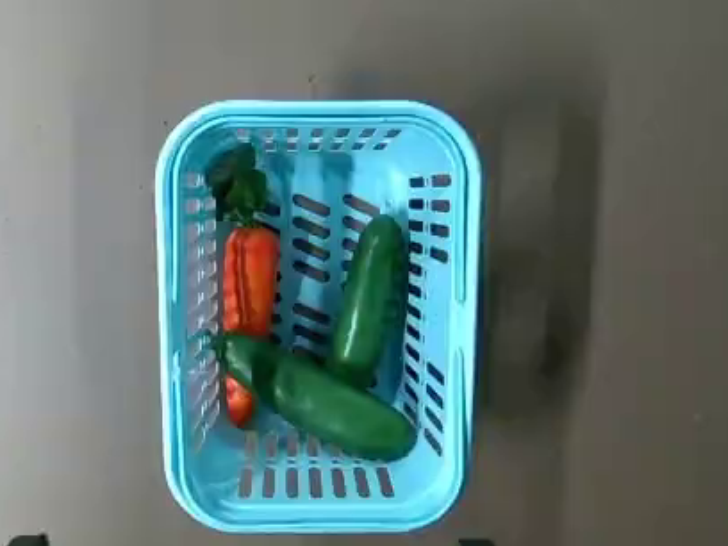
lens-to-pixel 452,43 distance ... 0.569 m
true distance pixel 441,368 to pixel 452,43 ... 0.266 m
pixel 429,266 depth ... 0.506 m
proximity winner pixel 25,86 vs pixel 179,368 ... Pixel 179,368
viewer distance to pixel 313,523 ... 0.442 m
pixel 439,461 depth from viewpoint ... 0.469 m
